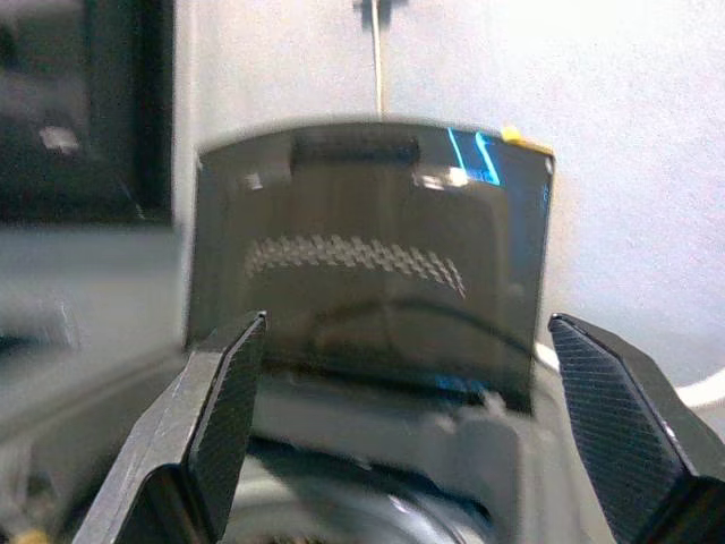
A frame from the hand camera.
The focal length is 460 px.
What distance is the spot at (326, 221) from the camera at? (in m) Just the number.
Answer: 0.512
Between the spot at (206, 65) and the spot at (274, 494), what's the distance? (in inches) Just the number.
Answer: 24.8
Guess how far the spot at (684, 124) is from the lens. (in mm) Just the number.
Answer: 519
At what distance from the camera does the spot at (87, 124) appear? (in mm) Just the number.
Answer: 666
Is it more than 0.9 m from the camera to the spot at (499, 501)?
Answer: no
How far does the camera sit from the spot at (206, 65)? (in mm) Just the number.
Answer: 725
